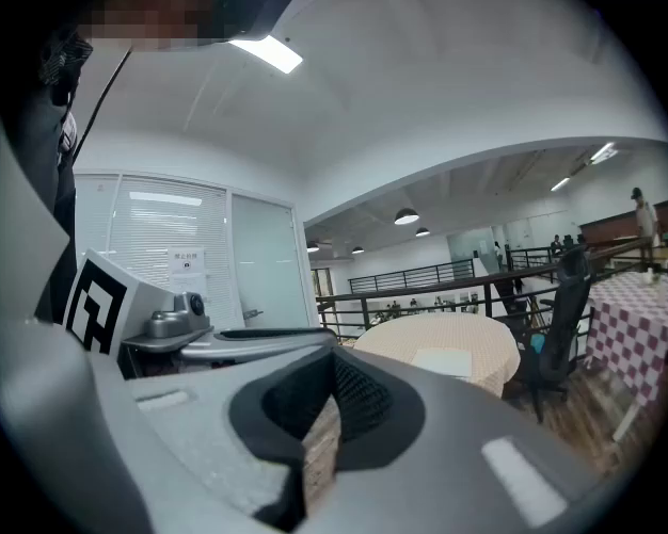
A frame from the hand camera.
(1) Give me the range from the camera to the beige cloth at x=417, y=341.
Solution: The camera is 37.1 in from the beige cloth at x=417, y=341.
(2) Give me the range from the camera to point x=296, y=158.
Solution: The camera is 102.7 in from point x=296, y=158.
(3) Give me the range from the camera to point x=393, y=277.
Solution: The camera is 325.4 in from point x=393, y=277.
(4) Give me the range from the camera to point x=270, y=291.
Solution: The camera is 76.4 in from point x=270, y=291.
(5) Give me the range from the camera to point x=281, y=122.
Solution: The camera is 79.8 in from point x=281, y=122.
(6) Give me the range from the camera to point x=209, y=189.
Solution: The camera is 56.1 in from point x=209, y=189.
